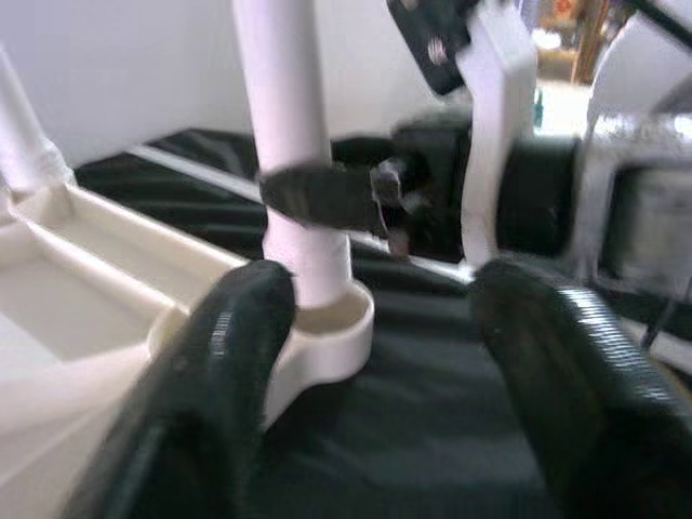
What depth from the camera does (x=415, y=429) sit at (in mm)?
229

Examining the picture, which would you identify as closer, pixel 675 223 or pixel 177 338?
pixel 177 338

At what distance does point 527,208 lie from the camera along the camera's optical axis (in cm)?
14.0

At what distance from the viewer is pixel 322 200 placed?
18.2cm

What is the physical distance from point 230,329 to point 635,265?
0.121m

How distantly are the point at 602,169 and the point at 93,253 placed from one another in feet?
1.073

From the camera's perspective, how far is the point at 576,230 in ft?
0.446

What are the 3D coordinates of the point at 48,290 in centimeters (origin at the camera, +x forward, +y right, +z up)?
(30.0, -20.7, -2.0)

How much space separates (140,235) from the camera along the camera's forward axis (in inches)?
13.11

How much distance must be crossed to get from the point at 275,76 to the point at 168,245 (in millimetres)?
177

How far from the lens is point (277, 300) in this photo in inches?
3.50

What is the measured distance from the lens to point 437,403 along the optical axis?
24.3cm

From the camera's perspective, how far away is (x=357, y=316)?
0.251 metres

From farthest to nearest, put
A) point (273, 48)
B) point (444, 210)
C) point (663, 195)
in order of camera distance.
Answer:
point (273, 48)
point (444, 210)
point (663, 195)

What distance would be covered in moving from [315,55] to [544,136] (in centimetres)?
10.6

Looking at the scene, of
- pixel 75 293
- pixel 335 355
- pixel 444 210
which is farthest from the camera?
pixel 75 293

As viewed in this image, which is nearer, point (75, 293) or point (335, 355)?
point (335, 355)

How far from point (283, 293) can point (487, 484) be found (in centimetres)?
16.9

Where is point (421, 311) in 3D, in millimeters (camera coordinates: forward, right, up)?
(305, 50, -35)

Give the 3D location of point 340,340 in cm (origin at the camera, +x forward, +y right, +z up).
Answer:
(22.8, -0.5, -4.1)

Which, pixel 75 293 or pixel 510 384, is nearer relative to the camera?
pixel 510 384

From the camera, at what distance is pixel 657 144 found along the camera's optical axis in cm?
12.1
